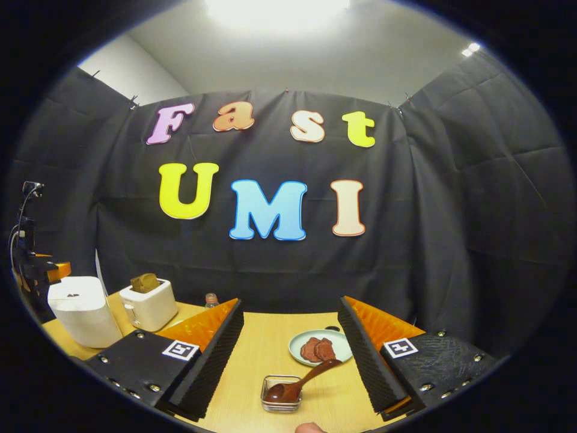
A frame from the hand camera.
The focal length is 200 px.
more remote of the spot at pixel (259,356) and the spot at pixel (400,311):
The spot at pixel (400,311).
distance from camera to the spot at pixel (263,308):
0.823 metres.
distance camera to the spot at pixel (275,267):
0.850 metres.
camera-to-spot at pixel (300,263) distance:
0.855 metres.
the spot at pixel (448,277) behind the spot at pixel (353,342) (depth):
0.452 metres.
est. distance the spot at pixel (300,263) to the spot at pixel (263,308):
0.311 metres.
